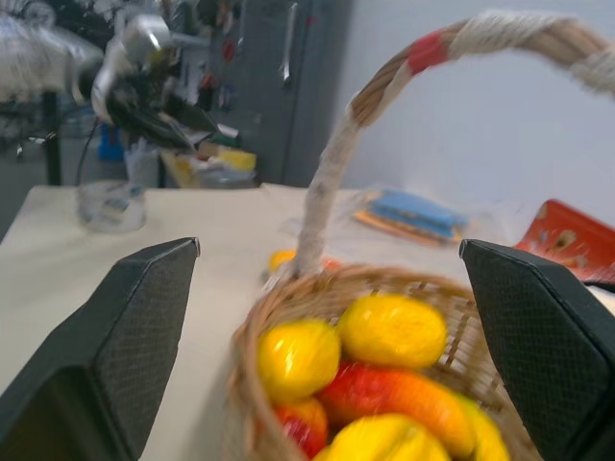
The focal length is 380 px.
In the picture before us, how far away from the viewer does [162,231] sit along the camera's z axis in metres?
0.551

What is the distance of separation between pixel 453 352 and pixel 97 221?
1.420 feet

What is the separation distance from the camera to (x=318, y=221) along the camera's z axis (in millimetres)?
246

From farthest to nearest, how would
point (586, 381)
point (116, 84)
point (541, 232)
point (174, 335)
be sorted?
point (541, 232)
point (116, 84)
point (174, 335)
point (586, 381)

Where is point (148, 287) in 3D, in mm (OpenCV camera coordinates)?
(-29, 11, 71)

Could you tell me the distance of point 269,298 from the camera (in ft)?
0.771

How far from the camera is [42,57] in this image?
14.84 inches

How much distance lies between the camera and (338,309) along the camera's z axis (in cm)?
28.3

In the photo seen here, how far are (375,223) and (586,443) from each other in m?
0.645

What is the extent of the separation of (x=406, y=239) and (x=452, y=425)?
465 millimetres

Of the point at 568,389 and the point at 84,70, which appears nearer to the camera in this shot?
the point at 568,389

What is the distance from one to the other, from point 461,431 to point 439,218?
508 mm

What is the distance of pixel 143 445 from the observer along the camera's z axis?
6.7cm

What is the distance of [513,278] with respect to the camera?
0.077 meters

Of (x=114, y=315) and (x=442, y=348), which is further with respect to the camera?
(x=442, y=348)

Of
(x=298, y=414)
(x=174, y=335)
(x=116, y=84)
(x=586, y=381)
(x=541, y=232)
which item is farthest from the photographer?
(x=541, y=232)

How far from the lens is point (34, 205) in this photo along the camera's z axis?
55.6 centimetres

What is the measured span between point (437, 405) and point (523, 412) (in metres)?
0.184

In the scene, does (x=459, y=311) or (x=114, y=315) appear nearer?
(x=114, y=315)

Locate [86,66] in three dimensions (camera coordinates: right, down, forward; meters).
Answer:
(-0.224, -0.168, 0.393)

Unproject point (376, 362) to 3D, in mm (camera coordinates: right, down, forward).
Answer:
(50, 92, 260)

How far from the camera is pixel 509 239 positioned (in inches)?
29.37

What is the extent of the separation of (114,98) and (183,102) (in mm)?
77
